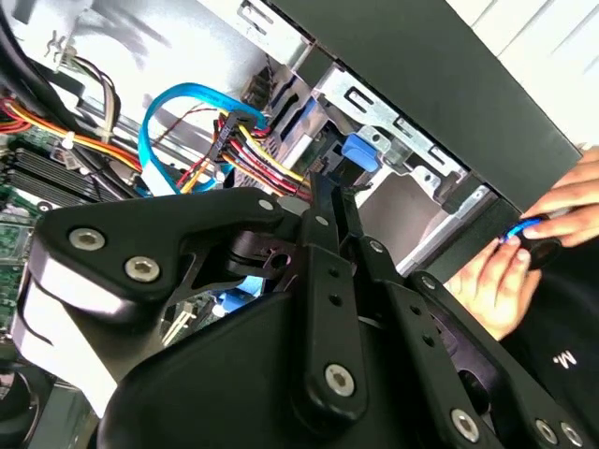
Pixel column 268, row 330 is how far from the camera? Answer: approximately 3.0 inches
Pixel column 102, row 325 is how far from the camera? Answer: approximately 2.7 inches
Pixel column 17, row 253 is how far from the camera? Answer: approximately 12.7 inches
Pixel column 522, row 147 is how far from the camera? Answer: approximately 6.3 inches
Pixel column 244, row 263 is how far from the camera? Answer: approximately 4.3 inches
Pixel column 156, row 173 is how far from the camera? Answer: approximately 4.9 inches
